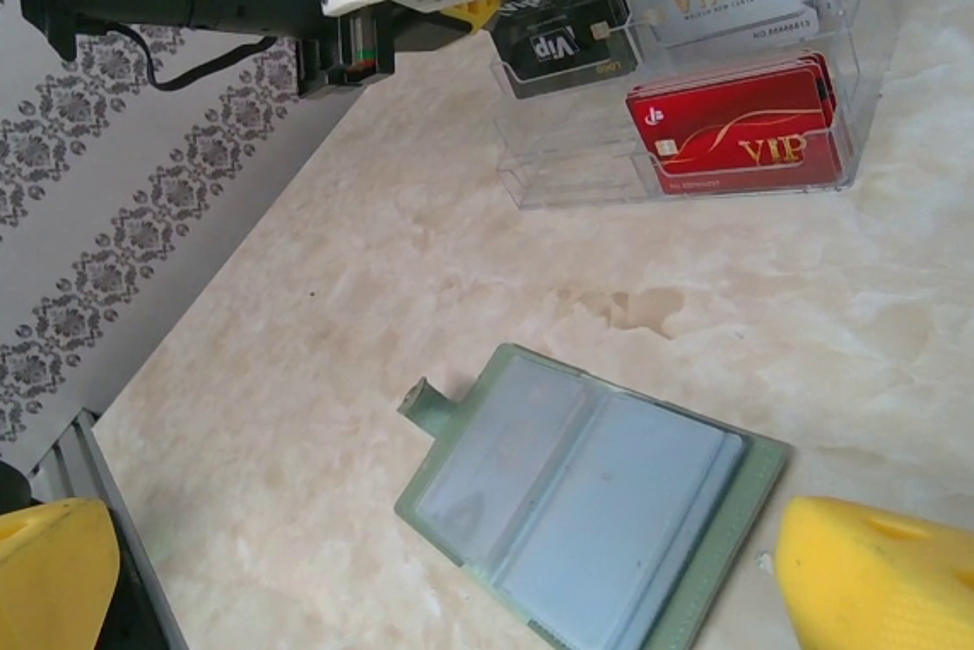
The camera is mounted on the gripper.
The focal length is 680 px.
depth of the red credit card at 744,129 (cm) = 30.8
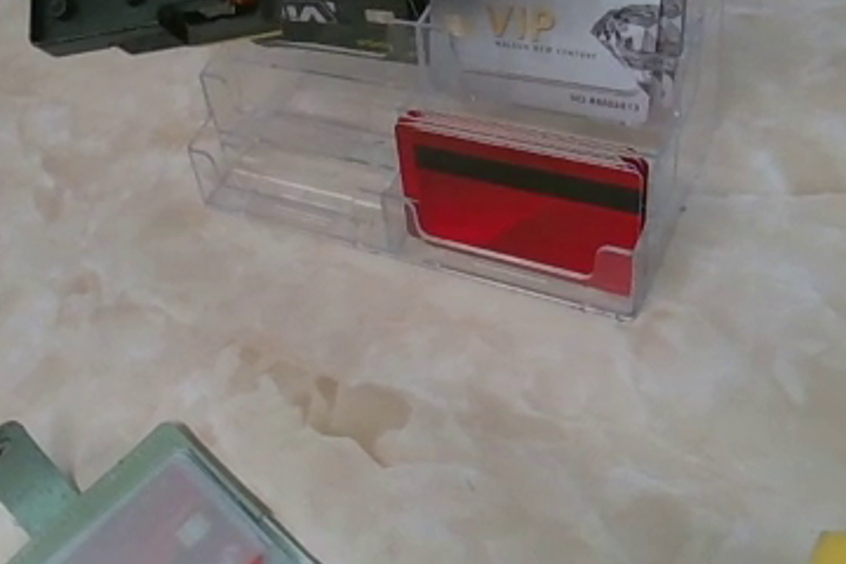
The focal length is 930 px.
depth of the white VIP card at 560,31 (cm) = 32.7
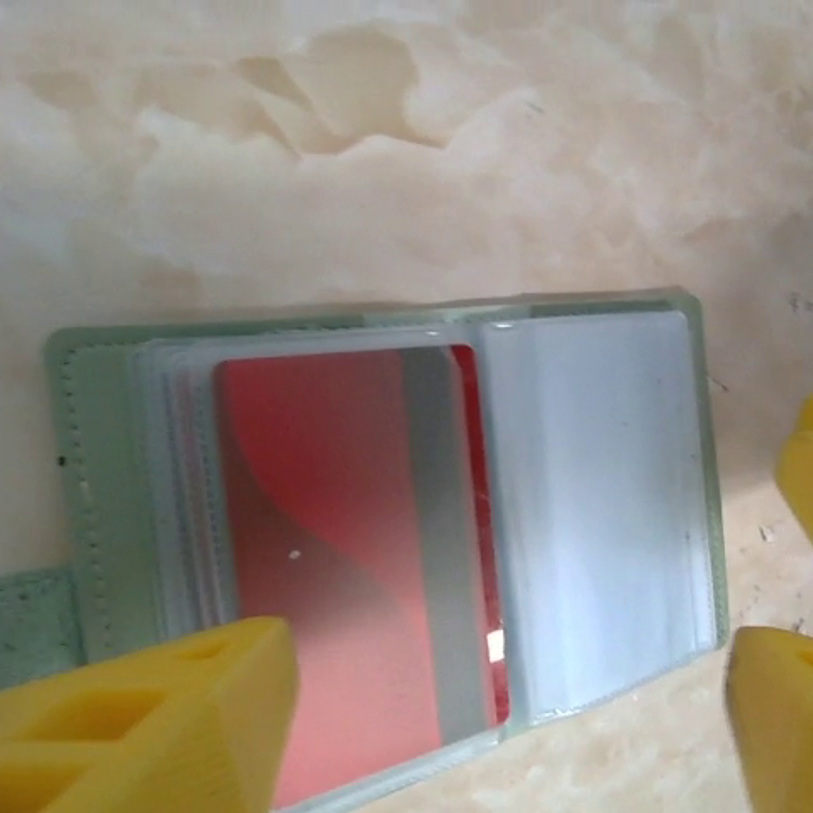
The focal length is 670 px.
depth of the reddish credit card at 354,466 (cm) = 13.5
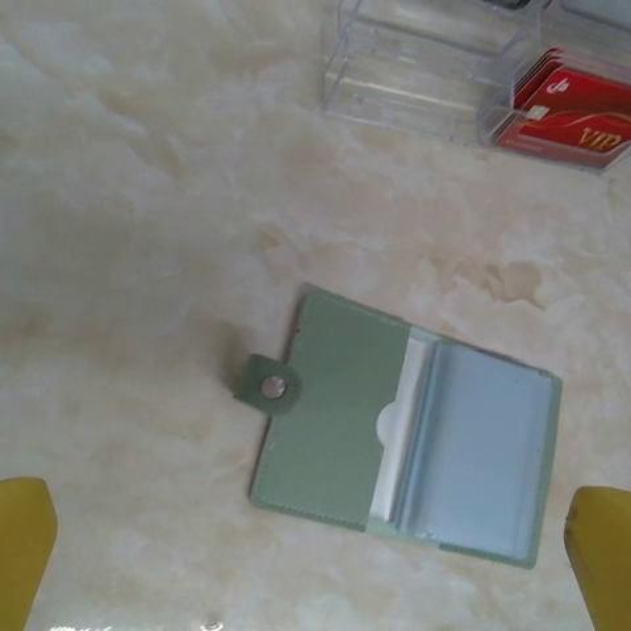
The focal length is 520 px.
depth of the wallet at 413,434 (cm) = 25.6
